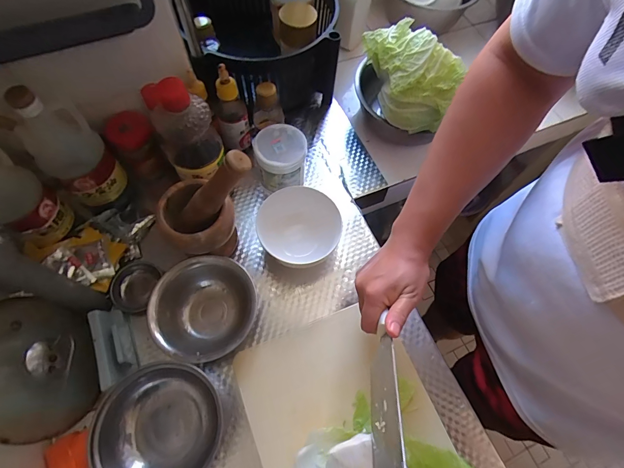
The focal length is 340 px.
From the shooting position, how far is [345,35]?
0.71 metres

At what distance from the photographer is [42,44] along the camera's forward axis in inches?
14.65

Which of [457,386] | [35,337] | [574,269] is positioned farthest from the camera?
[457,386]

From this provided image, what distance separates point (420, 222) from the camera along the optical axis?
1.301ft

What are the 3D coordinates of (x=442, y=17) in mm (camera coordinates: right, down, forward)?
(296, -494, 767)

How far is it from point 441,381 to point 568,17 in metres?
0.59

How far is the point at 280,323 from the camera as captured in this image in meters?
0.51

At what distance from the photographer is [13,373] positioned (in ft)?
1.37

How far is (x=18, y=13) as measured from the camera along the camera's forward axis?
36.9 centimetres

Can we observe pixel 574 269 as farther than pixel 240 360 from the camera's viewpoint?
No

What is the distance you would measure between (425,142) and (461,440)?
0.55 metres

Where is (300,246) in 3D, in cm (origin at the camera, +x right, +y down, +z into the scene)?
(-1.9, 2.0, 53.6)

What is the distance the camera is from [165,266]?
552 millimetres

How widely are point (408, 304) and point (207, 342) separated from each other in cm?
27.8

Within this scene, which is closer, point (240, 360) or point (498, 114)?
point (498, 114)

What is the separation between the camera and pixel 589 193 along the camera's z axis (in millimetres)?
264

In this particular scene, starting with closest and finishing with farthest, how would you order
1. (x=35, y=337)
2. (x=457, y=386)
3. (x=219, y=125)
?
(x=35, y=337), (x=219, y=125), (x=457, y=386)

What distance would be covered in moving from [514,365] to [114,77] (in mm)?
665

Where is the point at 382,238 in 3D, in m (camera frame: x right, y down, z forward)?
(0.231, 0.014, 1.108)

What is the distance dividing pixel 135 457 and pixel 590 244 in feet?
1.63

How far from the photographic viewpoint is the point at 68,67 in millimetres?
427

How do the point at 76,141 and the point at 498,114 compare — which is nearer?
the point at 498,114

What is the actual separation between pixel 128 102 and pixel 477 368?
0.72m
